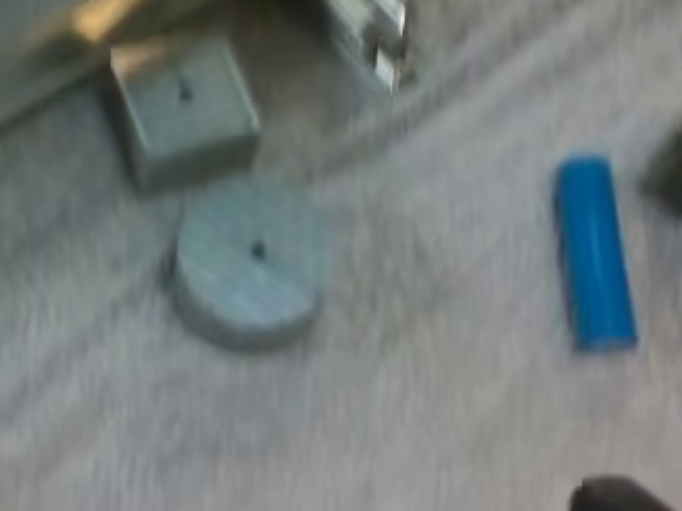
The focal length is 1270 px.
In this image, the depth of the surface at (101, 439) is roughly 0.386 metres.
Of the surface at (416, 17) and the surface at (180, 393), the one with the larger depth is the surface at (416, 17).
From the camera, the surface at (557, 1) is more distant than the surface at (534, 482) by 0.071 metres.
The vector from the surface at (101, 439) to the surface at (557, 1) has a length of 0.235 metres.
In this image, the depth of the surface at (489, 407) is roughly 0.414 metres.
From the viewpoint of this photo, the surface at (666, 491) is 0.414 metres away.
